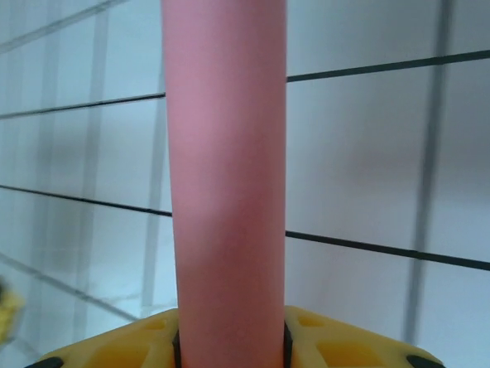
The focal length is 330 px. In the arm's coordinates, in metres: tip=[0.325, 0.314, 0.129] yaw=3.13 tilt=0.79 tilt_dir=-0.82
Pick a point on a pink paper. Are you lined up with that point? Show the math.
Pink paper: pixel (223, 45)
Where the gripper would land if lowered vertically: (348, 273)
Gap right in the image ≈ 0.024 m (measured parallel to the ground, though from here the point appears left of the landing spot)
Gap up in the image ≈ 0.058 m
Image right, in the arm's axes = (cos(yaw), sin(yaw)) = (cos(3.13), sin(3.13)) = (-1.000, 0.012)
Image up, in the arm's axes = (-sin(yaw), cos(yaw)) = (-0.012, -1.000)
Move = gap right × image right + gap up × image up = 0.024 × (-1.000, 0.012) + 0.058 × (-0.012, -1.000) = (-0.025, -0.058) m
New position = tip + move = (0.325, 0.314) + (-0.025, -0.058) = (0.300, 0.256) m
Length of the move = √((-0.025)² + (-0.058)²) = 0.063 m
Lined up (within 0.02 m)? 0.063 ≥ 0.02, so no
